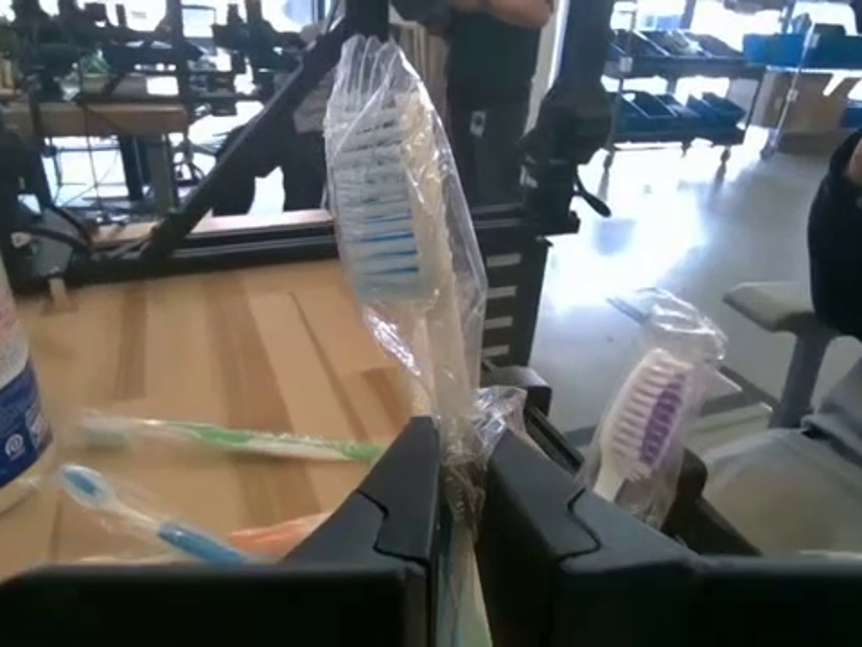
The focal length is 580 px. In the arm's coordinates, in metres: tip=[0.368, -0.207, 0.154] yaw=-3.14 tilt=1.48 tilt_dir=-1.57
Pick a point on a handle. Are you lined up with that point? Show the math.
Handle: at (451, 432)
Going straight down, the gripper lands: below the image
Offset right in the image ~ -0.002 m
Offset up in the image ~ -0.012 m (measured in the arm's xy plane; from this camera angle, the point appears above the landing spot)
Image right, in the arm's axes = (cos(yaw), sin(yaw)) = (cos(-3.14), sin(-3.14)) = (-1.000, -0.002)
Image up, in the arm's axes = (-sin(yaw), cos(yaw)) = (0.002, -1.000)
Move = offset right * image right + offset up * image up = -0.002 * (-1.000, -0.002) + (-0.012) * (0.002, -1.000) = (0.002, 0.012) m
New position = tip + move = (0.368, -0.207) + (0.002, 0.012) = (0.370, -0.195) m
Length of the move = sqrt(0.002**2 + 0.012**2) = 0.012 m
Lined up (within 0.02 m)? 0.012 < 0.02, so yes
